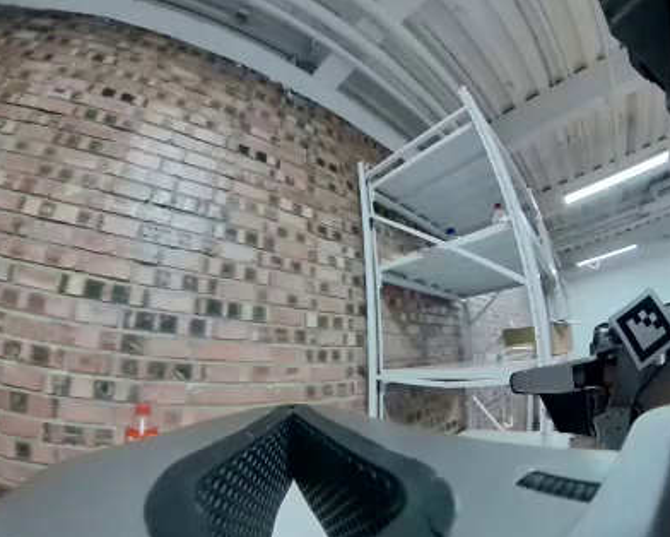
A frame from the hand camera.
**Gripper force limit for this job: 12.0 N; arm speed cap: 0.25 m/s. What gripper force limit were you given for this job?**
12.0 N

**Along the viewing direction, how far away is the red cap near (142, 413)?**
14.4 in

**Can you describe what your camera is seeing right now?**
Dark gripper fingers are in front of a pale surface, with a red item near a brick wall, a tall white shelving unit, and another robot part carrying a black-and-white marker on the right.

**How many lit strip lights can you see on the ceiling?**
There are two lit strip lights.

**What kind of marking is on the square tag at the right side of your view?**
It has a black-and-white blocky pattern, like a fiducial marker.

